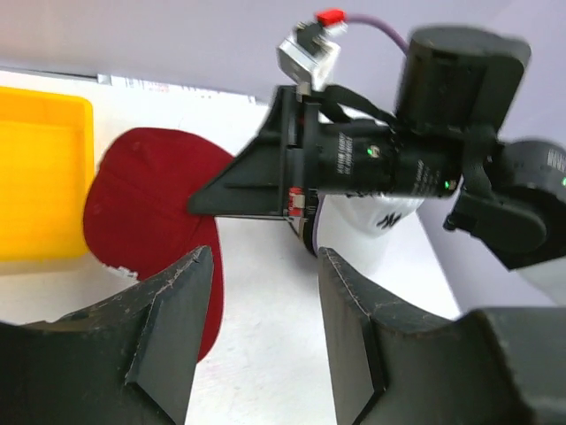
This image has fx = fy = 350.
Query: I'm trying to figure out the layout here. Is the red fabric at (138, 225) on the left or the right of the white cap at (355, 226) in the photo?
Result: left
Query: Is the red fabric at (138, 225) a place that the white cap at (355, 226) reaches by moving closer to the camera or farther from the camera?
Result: closer
